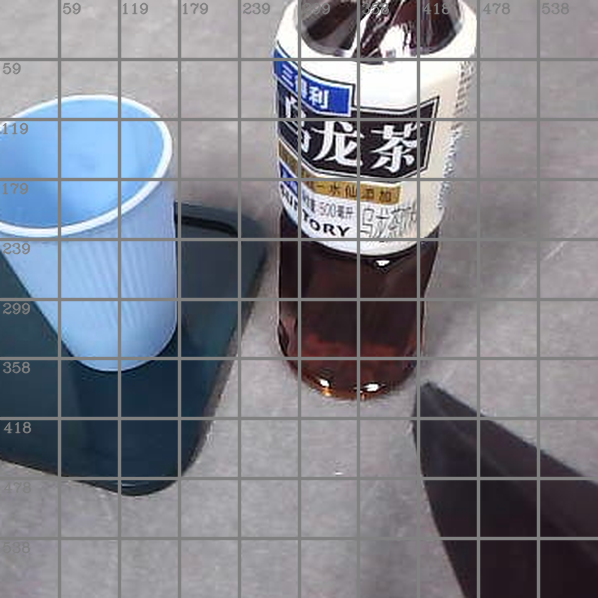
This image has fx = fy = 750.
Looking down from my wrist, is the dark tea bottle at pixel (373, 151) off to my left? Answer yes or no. no
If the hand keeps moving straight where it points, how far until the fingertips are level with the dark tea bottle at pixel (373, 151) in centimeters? 11.3
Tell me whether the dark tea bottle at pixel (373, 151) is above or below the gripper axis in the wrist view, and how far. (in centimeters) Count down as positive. -1.4
